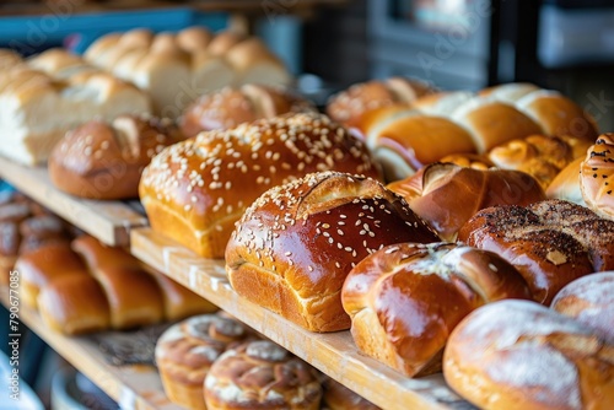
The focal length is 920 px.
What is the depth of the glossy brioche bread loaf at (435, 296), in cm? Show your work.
Opposite edges: (341, 297), (531, 297)
Actual size ≈ 28.3 cm
Apparent size = 531 − 341 = 190 px
Depth = focal length × actual size / apparent size = 920 × 28.3 / 190 = 137.0 cm
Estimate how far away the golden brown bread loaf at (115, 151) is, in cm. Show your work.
Opposite edges: (60, 139), (181, 139)
Actual size ≈ 32.7 cm
Apparent size = 181 − 60 = 121 px
Depth = focal length × actual size / apparent size = 920 × 32.7 / 121 = 248.6 cm
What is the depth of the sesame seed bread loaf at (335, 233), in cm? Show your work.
Opposite edges: (259, 305), (382, 183)
Actual size ≈ 30.8 cm
Apparent size = √((382 − 259)² + (305 − 183)²) = 173 px
Depth = focal length × actual size / apparent size = 920 × 30.8 / 173 = 163.8 cm
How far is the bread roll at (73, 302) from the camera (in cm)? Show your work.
Opposite edges: (37, 303), (108, 304)
Actual size ≈ 21.3 cm
Apparent size = √((108 − 37)² + (304 − 303)²) = 71 px
Depth = focal length × actual size / apparent size = 920 × 21.3 / 71 = 276.0 cm
